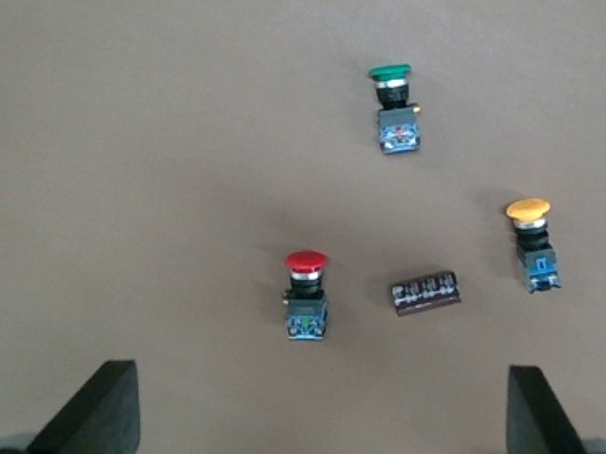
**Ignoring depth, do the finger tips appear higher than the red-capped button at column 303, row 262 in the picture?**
no

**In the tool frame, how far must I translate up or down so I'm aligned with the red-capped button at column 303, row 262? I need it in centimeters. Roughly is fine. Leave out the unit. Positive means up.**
-9

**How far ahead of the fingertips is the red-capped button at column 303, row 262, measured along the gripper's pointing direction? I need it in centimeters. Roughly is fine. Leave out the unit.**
40

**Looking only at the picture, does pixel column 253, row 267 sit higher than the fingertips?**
yes

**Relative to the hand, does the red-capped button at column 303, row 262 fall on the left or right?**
left

